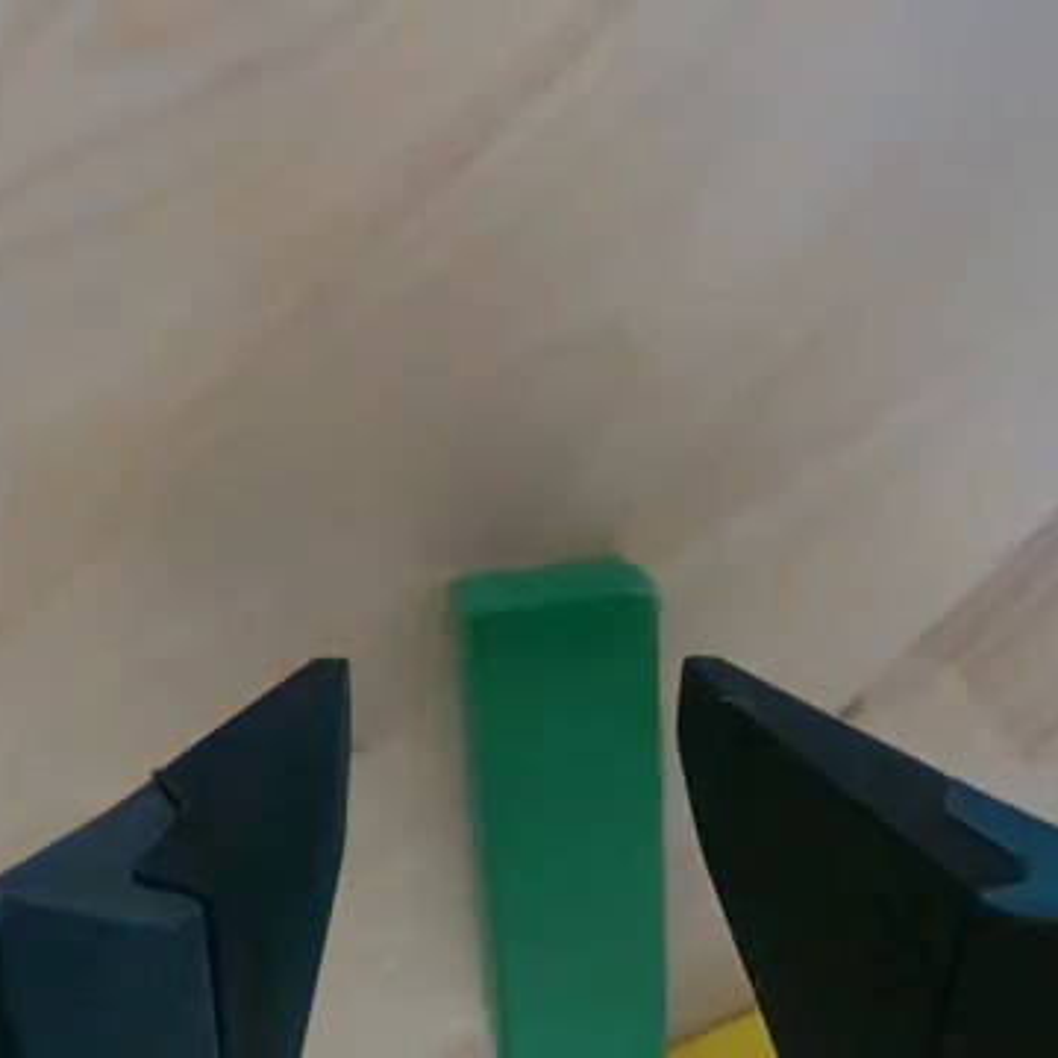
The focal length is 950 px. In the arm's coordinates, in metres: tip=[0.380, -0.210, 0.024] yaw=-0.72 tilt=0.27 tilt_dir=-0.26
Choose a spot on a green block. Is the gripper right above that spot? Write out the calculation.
Green block: at (556, 771)
Spot straight below the gripper: (466, 665)
Offset right in the image ~ 0.013 m
Offset up in the image ~ -0.016 m
Image right, in the arm's axes = (cos(yaw), sin(yaw)) = (cos(-0.72), sin(-0.72)) = (0.752, -0.659)
Image up, in the arm's axes = (-sin(yaw), cos(yaw)) = (0.659, 0.752)
Move = offset right * image right + offset up * image up = 0.013 * (0.752, -0.659) + (-0.016) * (0.659, 0.752) = (-0.001, -0.021) m
Target = tip + move = (0.380, -0.210) + (-0.001, -0.021) = (0.379, -0.231) m
Distance to move = sqrt((-0.001)**2 + (-0.021)**2) = 0.021 m
Lined up (within 0.02 m)? 0.021 >= 0.02, so no
